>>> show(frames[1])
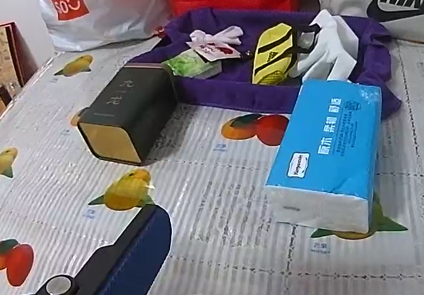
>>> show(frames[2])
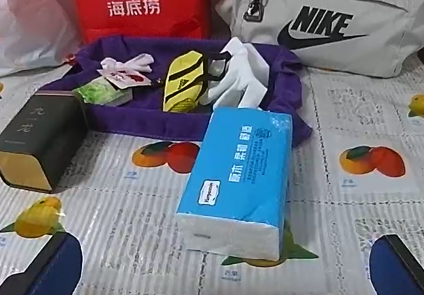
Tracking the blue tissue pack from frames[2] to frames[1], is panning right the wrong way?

no

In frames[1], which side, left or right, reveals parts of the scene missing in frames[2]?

left

